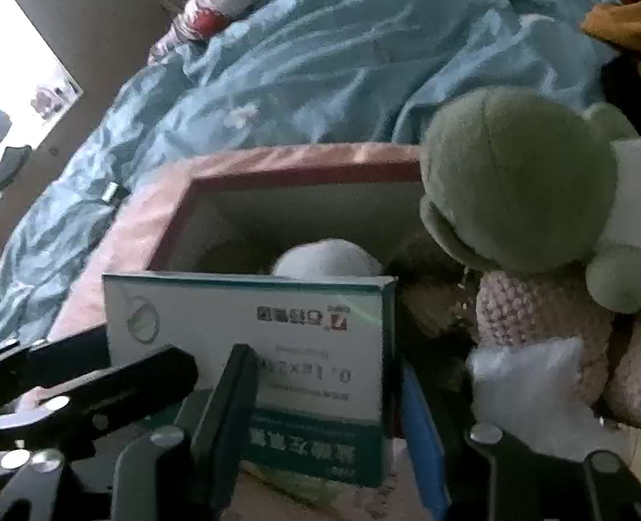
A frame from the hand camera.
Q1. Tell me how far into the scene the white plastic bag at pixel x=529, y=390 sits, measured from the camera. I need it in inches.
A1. 4.6 in or so.

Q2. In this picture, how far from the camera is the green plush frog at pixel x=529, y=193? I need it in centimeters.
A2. That's 10.3 cm.

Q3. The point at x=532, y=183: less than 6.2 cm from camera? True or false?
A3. false

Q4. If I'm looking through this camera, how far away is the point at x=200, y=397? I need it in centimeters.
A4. Close to 9.5 cm.

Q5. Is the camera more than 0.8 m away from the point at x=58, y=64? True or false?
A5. true

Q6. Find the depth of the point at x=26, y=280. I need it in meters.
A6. Somewhere near 0.690 m.

